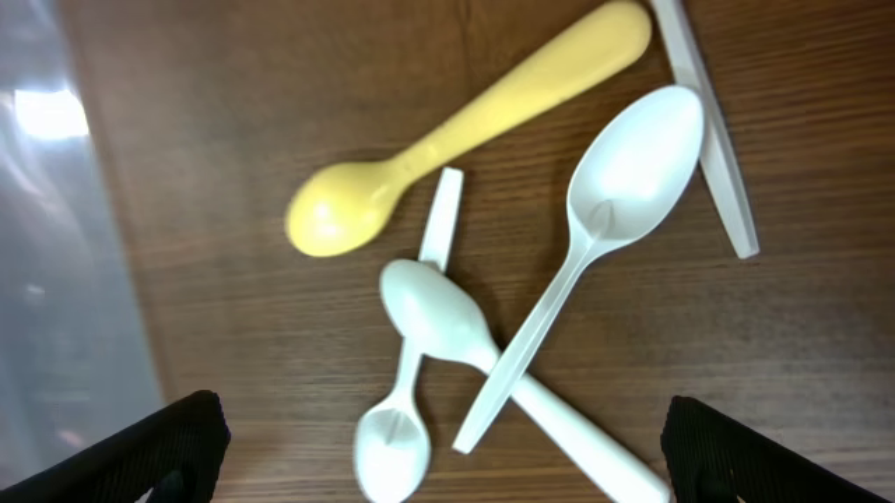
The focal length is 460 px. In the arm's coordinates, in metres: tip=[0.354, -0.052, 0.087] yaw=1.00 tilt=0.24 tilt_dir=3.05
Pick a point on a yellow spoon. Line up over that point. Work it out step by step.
Yellow spoon: pixel (343, 203)
Where the gripper would land: (470, 282)
Error right in the image ≈ -0.050 m
Error up in the image ≈ 0.034 m
Image right, in the arm's axes = (cos(yaw), sin(yaw)) = (cos(1.00), sin(1.00)) = (0.540, 0.841)
Image up, in the arm's axes = (-sin(yaw), cos(yaw)) = (-0.841, 0.540)
Move = error right · image right + error up · image up = -0.050 · (0.540, 0.841) + 0.034 · (-0.841, 0.540) = (-0.056, -0.024) m
Goal = tip + move = (0.354, -0.052) + (-0.056, -0.024) = (0.298, -0.076) m
Distance to move = √((-0.056)² + (-0.024)²) = 0.061 m
Lined up already (within 0.02 m)? 0.061 ≥ 0.02, so no
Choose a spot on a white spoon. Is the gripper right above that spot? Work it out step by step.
White spoon: pixel (632, 175)
Where the gripper would land: (470, 282)
Error right in the image ≈ 0.058 m
Error up in the image ≈ 0.046 m
Image right, in the arm's axes = (cos(yaw), sin(yaw)) = (cos(1.00), sin(1.00)) = (0.540, 0.841)
Image up, in the arm's axes = (-sin(yaw), cos(yaw)) = (-0.841, 0.540)
Move = error right · image right + error up · image up = 0.058 · (0.540, 0.841) + 0.046 · (-0.841, 0.540) = (-0.007, 0.074) m
Goal = tip + move = (0.354, -0.052) + (-0.007, 0.074) = (0.347, 0.022) m
Distance to move = √((-0.007)² + 0.074²) = 0.074 m
Lined up (within 0.02 m)? 0.074 ≥ 0.02, so no
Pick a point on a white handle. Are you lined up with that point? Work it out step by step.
White handle: pixel (625, 479)
Where the gripper would land: (470, 282)
Error right in the image ≈ 0.069 m
Error up in the image ≈ -0.083 m
Image right, in the arm's axes = (cos(yaw), sin(yaw)) = (cos(1.00), sin(1.00)) = (0.540, 0.841)
Image up, in the arm's axes = (-sin(yaw), cos(yaw)) = (-0.841, 0.540)
Move = error right · image right + error up · image up = 0.069 · (0.540, 0.841) + (-0.083) · (-0.841, 0.540) = (0.107, 0.013) m
Goal = tip + move = (0.354, -0.052) + (0.107, 0.013) = (0.461, -0.039) m
Distance to move = √(0.107² + 0.013²) = 0.108 m
Lined up (within 0.02 m)? 0.108 ≥ 0.02, so no
